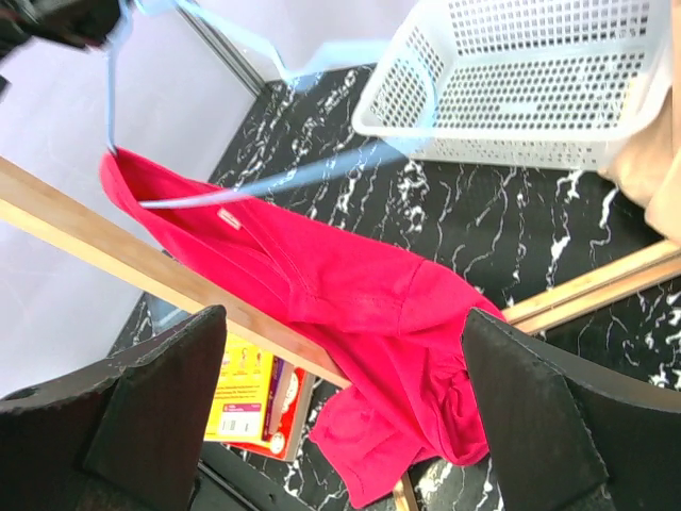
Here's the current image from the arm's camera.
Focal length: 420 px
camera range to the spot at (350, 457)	42.3 cm
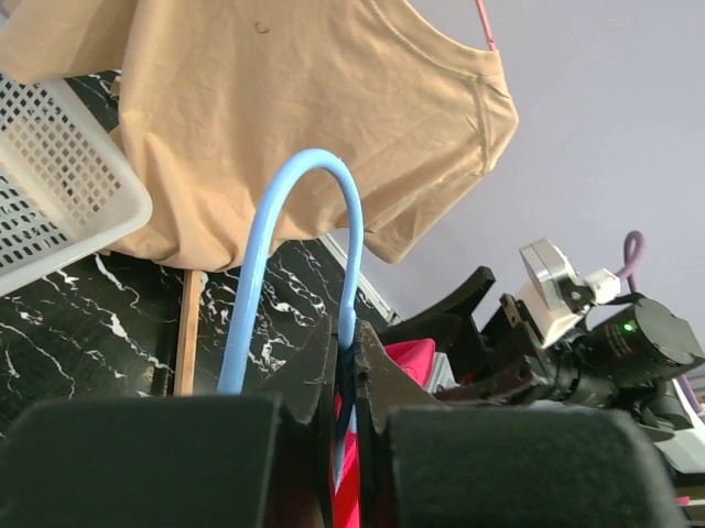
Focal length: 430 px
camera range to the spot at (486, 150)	50.6 cm
